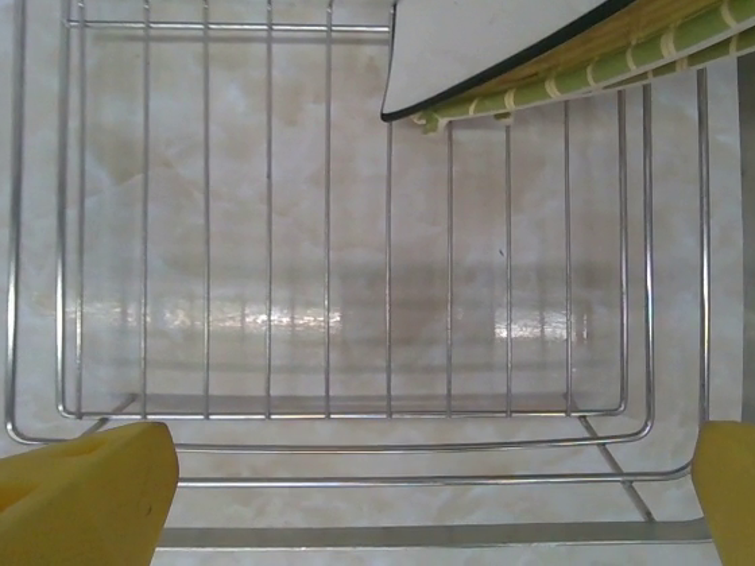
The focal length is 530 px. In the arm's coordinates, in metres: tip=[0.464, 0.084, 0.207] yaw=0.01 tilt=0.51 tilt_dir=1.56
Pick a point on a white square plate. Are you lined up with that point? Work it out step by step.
White square plate: at (538, 2)
Where the gripper would land: (428, 335)
Error right in the image ≈ 0.034 m
Error up in the image ≈ 0.118 m
Image right, in the arm's axes = (cos(yaw), sin(yaw)) = (cos(0.01), sin(0.01)) = (1.000, 0.010)
Image up, in the arm's axes = (-sin(yaw), cos(yaw)) = (-0.010, 1.000)
Move = error right * image right + error up * image up = 0.034 * (1.000, 0.010) + 0.118 * (-0.010, 1.000) = (0.033, 0.118) m
Goal = tip + move = (0.464, 0.084) + (0.033, 0.118) = (0.497, 0.202) m
Length of the move = sqrt(0.033^2 + 0.118^2) = 0.123 m
Lined up (within 0.02 m)? 0.123 >= 0.02, so no
